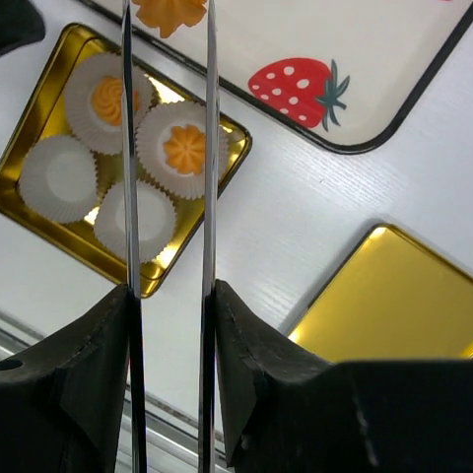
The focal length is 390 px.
How much reach is still needed along the approach axis to get level with the white strawberry-printed tray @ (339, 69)?
Options: 5.5 inches | 16.2 inches | 9.5 inches | 3.2 inches
9.5 inches

What is the separation between the fingertips and the gold tin @ (43, 120)?
Options: 9.7 inches | 19.5 inches | 4.8 inches
9.7 inches

Would you say the white strawberry-printed tray is left or right of the gripper?
Options: right | left
right

